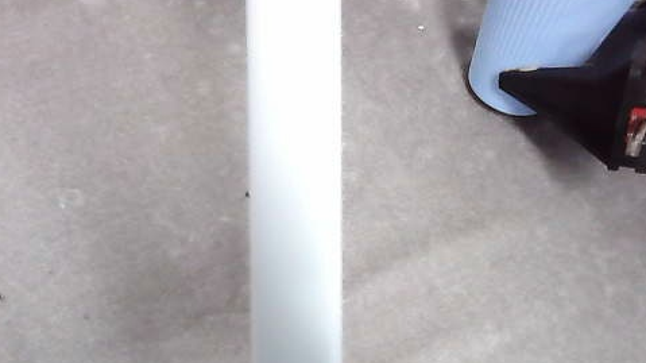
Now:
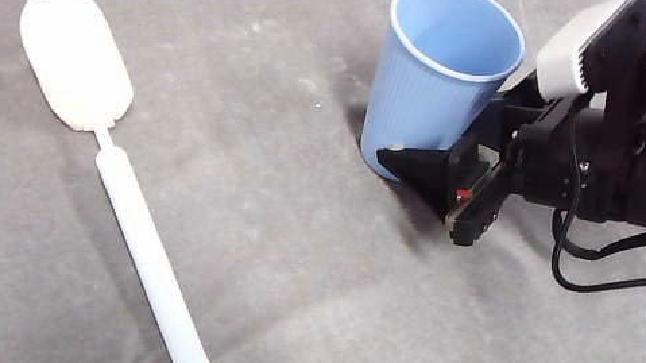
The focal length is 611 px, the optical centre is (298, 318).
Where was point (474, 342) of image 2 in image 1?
[594, 294]
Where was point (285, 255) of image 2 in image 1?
[385, 200]
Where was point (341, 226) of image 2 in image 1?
[447, 165]
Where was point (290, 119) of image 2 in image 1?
[390, 43]
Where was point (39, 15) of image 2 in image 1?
out of view
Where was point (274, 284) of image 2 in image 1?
[374, 232]
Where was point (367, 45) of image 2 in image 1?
out of view
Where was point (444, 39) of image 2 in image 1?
out of view
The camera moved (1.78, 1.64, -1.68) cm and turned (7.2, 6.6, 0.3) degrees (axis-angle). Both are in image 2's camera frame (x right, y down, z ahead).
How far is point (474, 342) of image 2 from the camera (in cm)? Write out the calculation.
In image 1: (594, 294)
Lens distortion: small
With the camera's turn undone = (594, 294) rotated by (-7.2, -6.6, -0.3) degrees = (512, 369)
Parallax in x = 512 − 474 = 38 px
Pixels from centre = 512 − 298 = 214 px
Depth = (focal length × move right − pixels from centre × move ahead) ÷ parallax = (611 × 1.78 − 214 × (-1.68)) ÷ 38 = (1087.58 − (-359.52)) ÷ 38 = 1447.1 ÷ 38 = 38.1 cm
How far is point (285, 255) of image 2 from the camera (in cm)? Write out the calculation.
In image 1: (385, 200)
Lens distortion: small
With the camera's turn undone = (385, 200) rotated by (-7.2, -6.6, -0.3) degrees = (313, 279)
Parallax in x = 313 − 285 = 28 px
Pixels from centre = 313 − 298 = 15 px
Depth = (focal length × move right − pixels from centre × move ahead) ÷ parallax = (611 × 1.78 − 15 × (-1.68)) ÷ 28 = (1087.58 − (-25.2)) ÷ 28 = 1112.78 ÷ 28 = 39.7 cm
